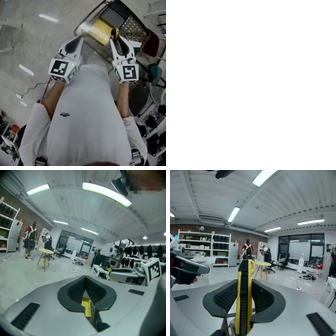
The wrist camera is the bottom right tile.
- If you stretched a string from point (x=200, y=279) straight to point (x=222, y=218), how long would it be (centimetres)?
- 311.2 centimetres
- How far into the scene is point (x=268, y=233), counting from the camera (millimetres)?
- 5310 millimetres
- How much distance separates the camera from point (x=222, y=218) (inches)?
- 103.3 inches
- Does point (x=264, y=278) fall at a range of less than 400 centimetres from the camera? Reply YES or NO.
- YES
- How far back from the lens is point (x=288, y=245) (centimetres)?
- 430.3 centimetres
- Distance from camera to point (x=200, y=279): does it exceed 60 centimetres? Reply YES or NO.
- YES
